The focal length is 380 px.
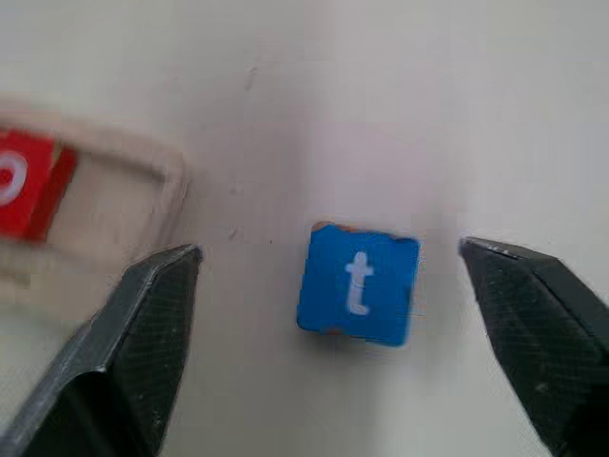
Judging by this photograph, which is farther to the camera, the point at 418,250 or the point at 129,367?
the point at 418,250

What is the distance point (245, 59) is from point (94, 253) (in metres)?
0.086

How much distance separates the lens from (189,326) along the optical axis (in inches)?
3.48

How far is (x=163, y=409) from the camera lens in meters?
0.069

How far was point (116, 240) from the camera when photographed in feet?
0.390

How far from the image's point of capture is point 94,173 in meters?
0.125

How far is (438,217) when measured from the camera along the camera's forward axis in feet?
0.398

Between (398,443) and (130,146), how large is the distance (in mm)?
126

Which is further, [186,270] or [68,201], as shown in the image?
[68,201]

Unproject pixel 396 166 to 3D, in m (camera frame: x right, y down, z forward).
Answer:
(0.032, -0.021, 0.127)

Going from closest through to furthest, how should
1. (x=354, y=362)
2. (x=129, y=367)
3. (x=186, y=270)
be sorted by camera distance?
(x=129, y=367)
(x=186, y=270)
(x=354, y=362)

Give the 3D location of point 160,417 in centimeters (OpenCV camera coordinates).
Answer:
(-2.6, 3.5, 6.8)

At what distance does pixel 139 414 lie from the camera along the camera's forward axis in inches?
2.43

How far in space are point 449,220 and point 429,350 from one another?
41 mm

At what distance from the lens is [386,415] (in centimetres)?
11.1

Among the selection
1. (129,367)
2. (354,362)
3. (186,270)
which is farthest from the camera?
(354,362)

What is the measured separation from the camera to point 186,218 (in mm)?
121

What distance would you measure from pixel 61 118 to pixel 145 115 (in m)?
0.029

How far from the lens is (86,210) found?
0.122 metres

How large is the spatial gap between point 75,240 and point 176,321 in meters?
0.063

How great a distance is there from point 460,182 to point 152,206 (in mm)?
101

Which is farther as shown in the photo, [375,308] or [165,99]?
[165,99]

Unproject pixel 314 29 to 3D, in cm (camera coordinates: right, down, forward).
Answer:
(0.5, -7.4, 13.9)
